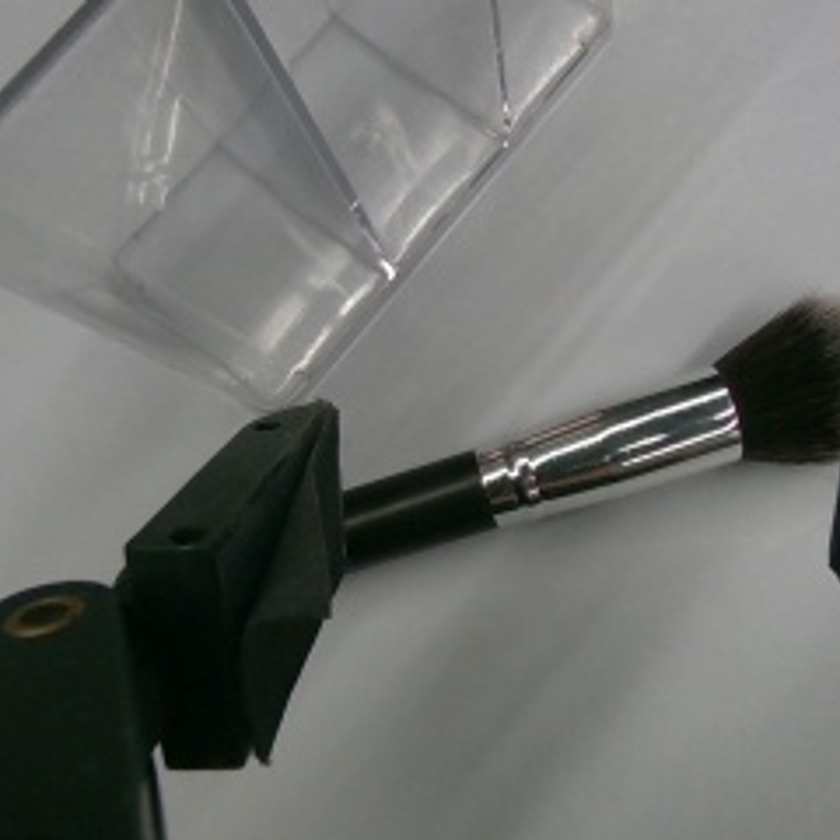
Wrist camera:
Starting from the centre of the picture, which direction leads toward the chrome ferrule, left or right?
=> right
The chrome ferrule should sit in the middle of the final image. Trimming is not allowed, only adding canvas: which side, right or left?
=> right
